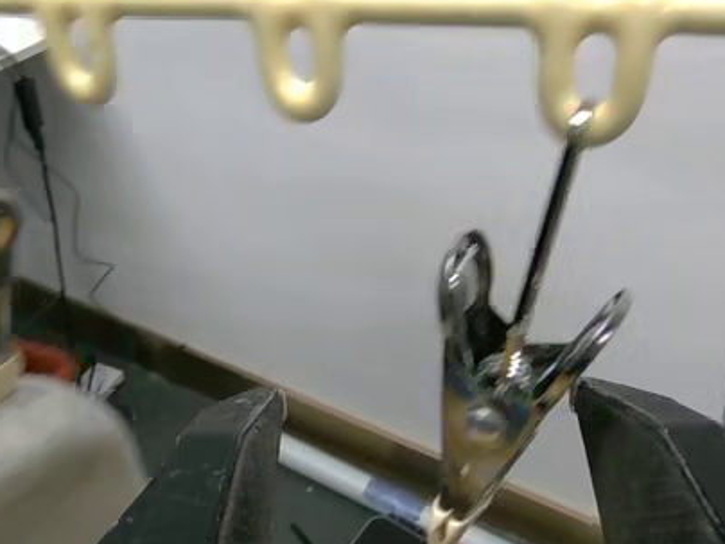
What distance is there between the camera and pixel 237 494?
72 millimetres

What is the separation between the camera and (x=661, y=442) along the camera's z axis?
77 mm

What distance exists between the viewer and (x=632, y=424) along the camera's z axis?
0.08 metres

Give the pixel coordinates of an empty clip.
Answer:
(497, 390)

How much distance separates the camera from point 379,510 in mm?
1027

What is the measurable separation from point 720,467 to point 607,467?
0.02 metres

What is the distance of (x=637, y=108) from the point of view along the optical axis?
0.16 metres

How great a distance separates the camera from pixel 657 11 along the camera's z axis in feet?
0.46

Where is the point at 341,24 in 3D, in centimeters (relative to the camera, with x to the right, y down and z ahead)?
(-0.5, -5.6, 16.5)

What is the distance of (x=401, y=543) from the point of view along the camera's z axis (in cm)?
97.6

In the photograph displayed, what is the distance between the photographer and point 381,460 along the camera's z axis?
42.28 inches

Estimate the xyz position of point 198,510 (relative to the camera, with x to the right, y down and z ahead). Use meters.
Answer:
(-0.016, 0.024, 0.068)
